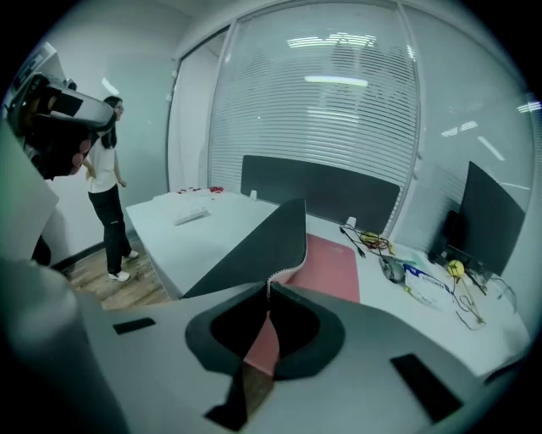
The spot at pixel (161,164) sits 1199 millimeters from the camera.
Measured in 3D, the distance from the spot at pixel (277,119) to the spot at pixel (161,164) is 1500 millimeters.
The spot at pixel (267,150) and the spot at pixel (323,155) are 300 millimeters apart.
